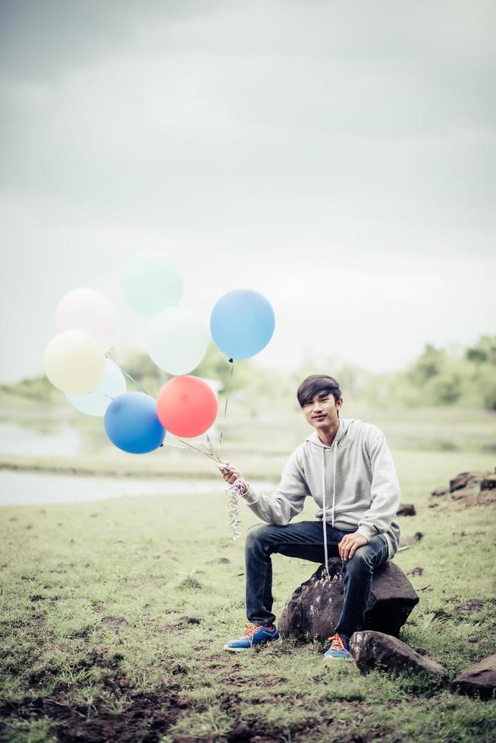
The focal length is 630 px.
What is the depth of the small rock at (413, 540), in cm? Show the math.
Edge pixels: (400, 545), (424, 534)
Physical size ≈ 29.6 cm
Size in pixels = √((424 − 400)² + (545 − 534)²) = 26 px
Distance = focal length × physical size / size in pixels = 630 × 29.6 / 26 = 717.2 cm
